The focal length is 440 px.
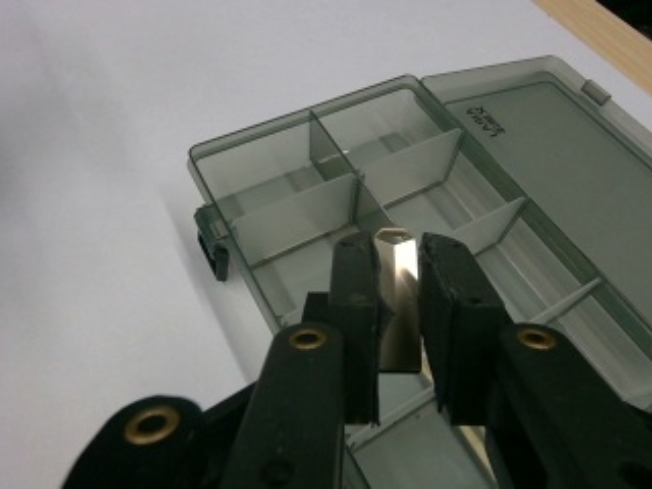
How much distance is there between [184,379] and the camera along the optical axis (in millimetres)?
196

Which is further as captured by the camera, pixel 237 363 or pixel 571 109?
pixel 571 109

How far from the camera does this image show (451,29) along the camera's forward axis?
1.117ft

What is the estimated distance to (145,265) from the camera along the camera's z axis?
0.225 metres

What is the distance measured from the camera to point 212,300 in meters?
0.216

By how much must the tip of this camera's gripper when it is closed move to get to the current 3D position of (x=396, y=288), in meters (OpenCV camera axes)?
(-0.002, 0.001, -0.017)

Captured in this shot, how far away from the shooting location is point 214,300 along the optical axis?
216mm

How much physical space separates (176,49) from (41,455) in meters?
0.255

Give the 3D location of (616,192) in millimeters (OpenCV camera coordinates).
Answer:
(174, -31, 252)

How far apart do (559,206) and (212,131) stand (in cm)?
21.0

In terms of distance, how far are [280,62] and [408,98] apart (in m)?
0.109

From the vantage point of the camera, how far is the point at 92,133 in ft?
0.887

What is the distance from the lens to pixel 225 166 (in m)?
0.225

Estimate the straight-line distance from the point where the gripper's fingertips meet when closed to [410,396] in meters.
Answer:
0.099

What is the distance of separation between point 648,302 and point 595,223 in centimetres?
5.1

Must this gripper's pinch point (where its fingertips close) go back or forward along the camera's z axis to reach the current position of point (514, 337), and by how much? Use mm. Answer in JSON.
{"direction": "back", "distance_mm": 44}

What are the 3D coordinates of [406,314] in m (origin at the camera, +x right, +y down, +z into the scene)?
(0.017, 0.015, 0.092)

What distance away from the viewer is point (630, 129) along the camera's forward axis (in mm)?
277

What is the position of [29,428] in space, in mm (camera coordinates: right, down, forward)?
(-118, 74, 185)

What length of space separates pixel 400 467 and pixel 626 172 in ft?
0.731

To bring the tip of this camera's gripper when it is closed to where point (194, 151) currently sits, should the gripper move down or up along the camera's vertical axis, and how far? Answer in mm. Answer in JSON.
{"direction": "up", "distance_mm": 51}

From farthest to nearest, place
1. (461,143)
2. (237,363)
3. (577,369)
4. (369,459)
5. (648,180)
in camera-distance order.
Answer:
(648,180)
(461,143)
(237,363)
(369,459)
(577,369)

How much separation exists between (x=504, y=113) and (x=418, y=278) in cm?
22.2

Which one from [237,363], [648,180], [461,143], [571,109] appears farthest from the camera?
[571,109]

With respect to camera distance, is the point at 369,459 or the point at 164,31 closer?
the point at 369,459

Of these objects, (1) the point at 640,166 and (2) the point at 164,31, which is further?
(2) the point at 164,31

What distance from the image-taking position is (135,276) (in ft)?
0.728
